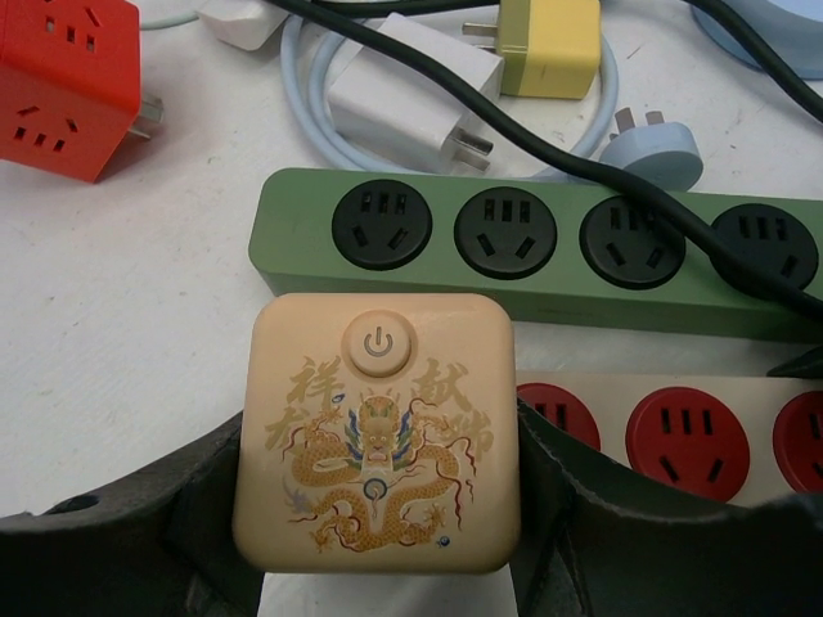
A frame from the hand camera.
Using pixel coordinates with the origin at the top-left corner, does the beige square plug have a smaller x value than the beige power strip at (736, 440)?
yes
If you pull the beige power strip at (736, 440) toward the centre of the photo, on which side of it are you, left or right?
left
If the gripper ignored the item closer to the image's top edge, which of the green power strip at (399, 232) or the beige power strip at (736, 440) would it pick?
the beige power strip
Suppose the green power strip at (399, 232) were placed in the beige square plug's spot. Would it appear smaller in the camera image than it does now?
no
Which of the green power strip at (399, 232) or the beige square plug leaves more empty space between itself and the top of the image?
the beige square plug
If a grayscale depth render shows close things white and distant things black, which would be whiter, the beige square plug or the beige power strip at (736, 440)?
the beige square plug
